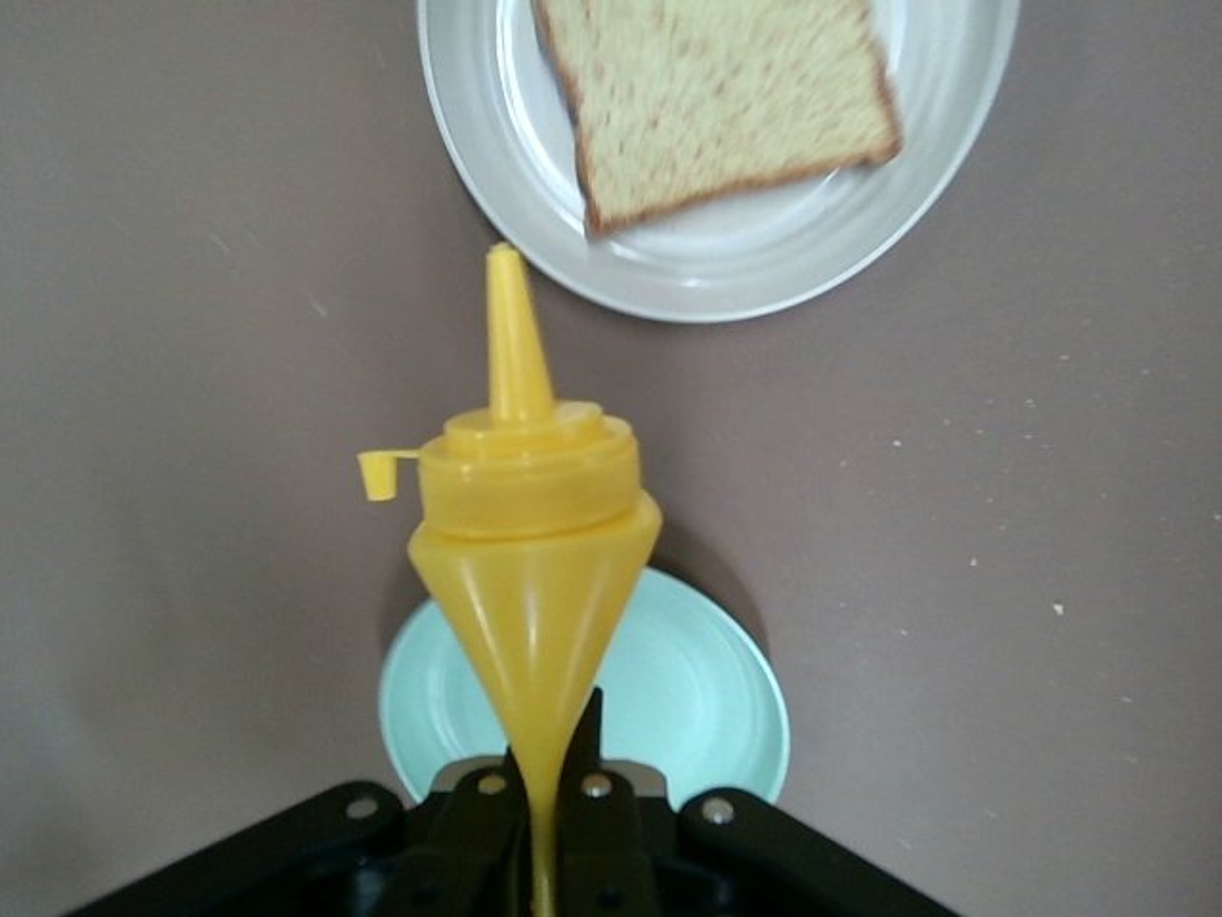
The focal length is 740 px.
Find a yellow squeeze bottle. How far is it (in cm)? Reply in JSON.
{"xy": [531, 543], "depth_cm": 11.5}
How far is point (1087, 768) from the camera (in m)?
0.364
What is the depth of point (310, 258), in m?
0.315
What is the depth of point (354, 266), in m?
0.315
